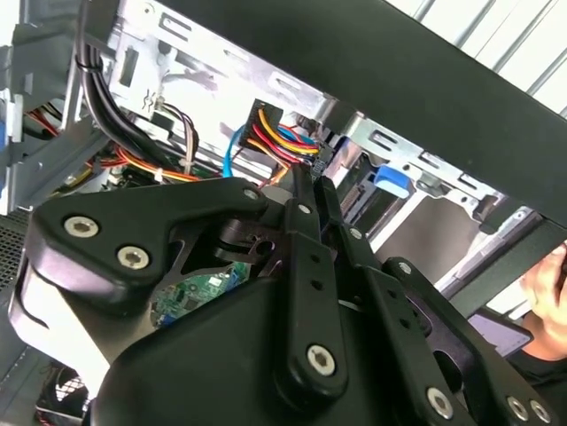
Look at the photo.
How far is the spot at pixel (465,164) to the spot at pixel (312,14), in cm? Around 8.5 centimeters, point to point.
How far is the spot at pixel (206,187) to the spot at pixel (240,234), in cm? Around 1.8 centimeters, point to point.
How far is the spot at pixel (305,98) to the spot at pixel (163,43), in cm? Around 14.4 centimeters, point to point.
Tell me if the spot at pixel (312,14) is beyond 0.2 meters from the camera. no
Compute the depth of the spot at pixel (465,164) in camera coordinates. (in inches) Estimated at 5.7 inches.
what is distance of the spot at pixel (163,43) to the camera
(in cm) Roughly 23.0 centimeters.
